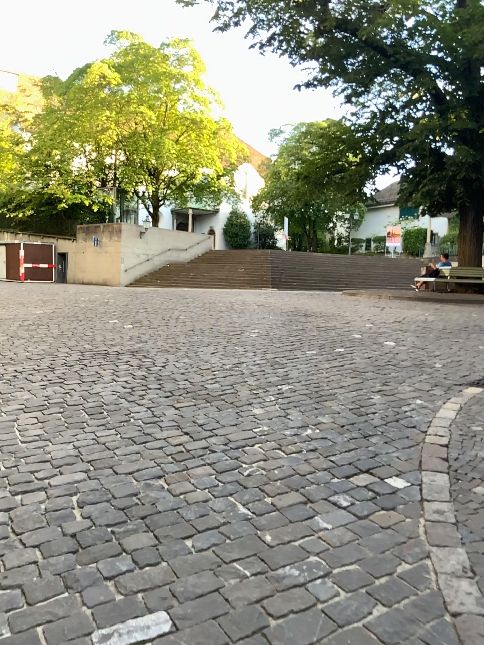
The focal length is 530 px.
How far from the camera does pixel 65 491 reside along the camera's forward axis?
283 cm

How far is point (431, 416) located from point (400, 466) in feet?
3.48

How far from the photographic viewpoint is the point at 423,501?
285 cm

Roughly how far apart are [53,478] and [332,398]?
8.22 ft

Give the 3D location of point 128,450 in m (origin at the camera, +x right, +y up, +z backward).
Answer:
(-0.71, -0.86, -3.40)

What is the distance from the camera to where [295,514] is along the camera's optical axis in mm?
2695

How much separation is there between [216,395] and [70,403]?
3.97ft

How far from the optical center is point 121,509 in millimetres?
2670

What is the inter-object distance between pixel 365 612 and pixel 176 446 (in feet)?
5.83

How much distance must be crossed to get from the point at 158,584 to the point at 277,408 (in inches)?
92.9

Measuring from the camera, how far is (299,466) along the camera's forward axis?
327 cm

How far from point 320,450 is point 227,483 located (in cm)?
78

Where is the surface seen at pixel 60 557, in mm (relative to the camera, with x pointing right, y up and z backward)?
(-763, -1021, -2260)

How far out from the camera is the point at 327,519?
8.70ft

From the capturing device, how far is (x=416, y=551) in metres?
2.39

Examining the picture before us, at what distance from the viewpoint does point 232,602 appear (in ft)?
6.58

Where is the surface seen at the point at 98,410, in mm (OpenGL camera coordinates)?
(-1109, -741, -4156)

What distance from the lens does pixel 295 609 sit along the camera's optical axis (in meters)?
1.98
